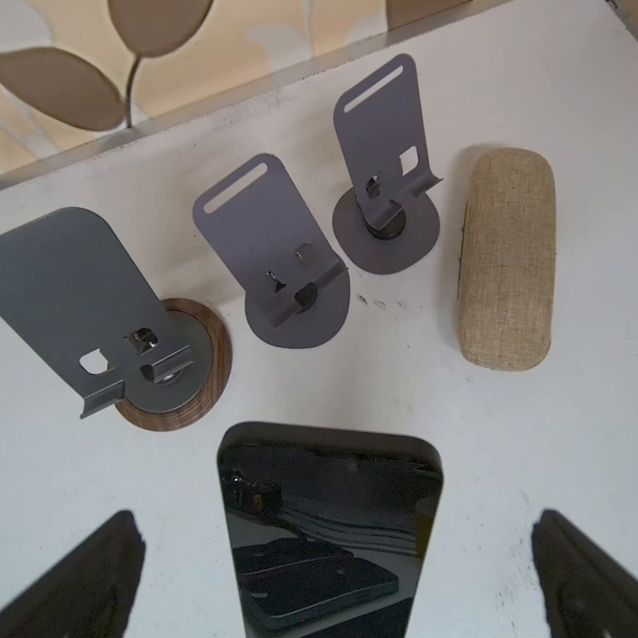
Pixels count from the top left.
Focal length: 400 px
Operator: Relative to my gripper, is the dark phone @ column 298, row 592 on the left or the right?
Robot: Left
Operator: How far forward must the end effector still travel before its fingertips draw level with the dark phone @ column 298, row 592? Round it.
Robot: ~3 centimetres
